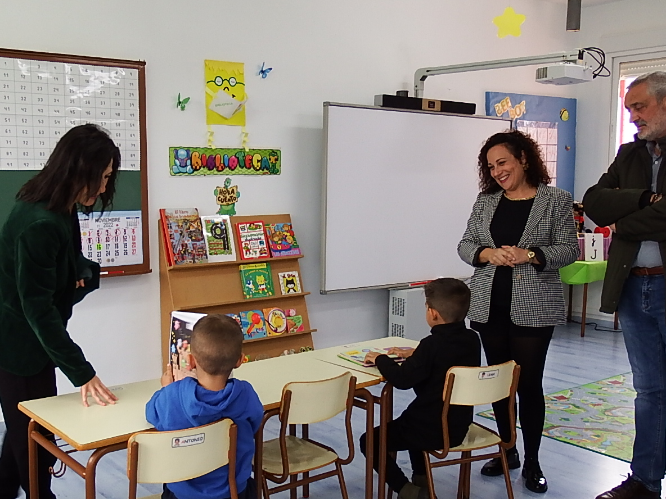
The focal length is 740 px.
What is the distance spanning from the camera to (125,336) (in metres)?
4.08

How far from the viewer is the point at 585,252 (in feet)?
21.0

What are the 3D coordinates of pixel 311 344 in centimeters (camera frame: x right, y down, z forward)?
(-14, 62, 480)

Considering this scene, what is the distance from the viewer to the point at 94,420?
6.55 ft

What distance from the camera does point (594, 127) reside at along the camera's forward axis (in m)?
6.98

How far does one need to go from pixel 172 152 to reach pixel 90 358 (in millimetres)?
1242

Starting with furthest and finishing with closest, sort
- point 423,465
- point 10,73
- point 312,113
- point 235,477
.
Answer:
point 312,113 > point 10,73 > point 423,465 > point 235,477

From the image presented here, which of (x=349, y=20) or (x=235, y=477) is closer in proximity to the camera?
(x=235, y=477)

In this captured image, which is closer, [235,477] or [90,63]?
[235,477]

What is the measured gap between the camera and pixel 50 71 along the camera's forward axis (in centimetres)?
364

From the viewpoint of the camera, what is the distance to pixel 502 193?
3.22 m

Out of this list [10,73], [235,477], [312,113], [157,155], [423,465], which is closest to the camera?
[235,477]

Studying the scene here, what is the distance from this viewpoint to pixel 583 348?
19.8 feet

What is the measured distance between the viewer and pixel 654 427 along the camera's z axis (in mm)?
2936

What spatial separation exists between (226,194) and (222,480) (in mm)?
2703

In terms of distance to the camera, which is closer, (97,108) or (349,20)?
(97,108)

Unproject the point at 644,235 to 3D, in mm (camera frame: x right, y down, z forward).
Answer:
(1087, -48, 2734)

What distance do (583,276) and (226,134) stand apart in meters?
3.30

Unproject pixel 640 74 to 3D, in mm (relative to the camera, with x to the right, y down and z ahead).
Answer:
(2667, -1524, 6838)

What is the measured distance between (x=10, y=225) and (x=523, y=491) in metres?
2.29

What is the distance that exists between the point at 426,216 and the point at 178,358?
3.35 meters

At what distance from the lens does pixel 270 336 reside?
14.8ft

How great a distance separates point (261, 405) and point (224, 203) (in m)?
2.55
